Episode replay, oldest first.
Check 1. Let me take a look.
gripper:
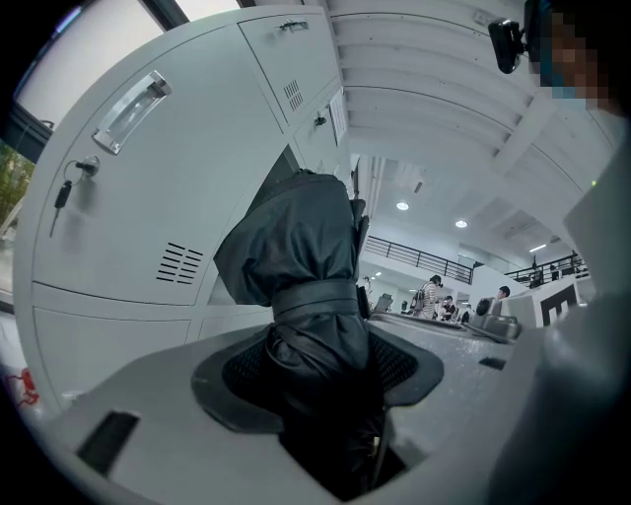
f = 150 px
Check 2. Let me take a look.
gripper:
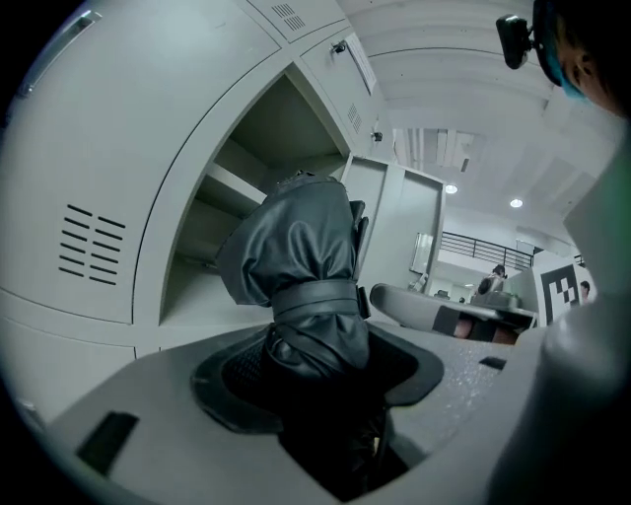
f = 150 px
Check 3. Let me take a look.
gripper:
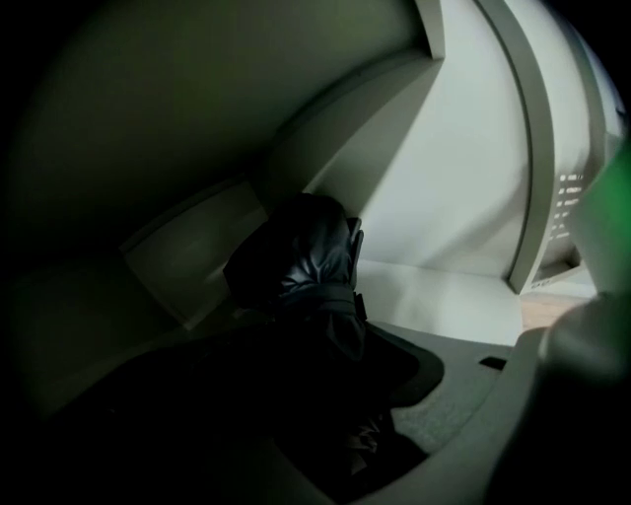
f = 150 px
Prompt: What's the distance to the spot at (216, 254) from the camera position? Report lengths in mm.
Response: 262 mm

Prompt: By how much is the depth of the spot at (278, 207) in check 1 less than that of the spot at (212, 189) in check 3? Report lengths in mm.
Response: 136 mm

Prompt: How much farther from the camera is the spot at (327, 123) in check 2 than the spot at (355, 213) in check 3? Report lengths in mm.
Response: 85 mm

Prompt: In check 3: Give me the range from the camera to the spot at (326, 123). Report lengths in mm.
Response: 125 mm

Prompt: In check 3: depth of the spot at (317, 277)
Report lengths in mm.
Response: 108 mm

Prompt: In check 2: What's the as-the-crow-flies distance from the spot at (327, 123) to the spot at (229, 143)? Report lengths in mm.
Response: 391 mm

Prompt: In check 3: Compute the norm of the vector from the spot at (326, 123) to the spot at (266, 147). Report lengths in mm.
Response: 119 mm

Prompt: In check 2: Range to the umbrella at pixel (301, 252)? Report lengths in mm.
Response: 96 mm

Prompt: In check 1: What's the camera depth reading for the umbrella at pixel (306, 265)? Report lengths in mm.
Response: 98 mm

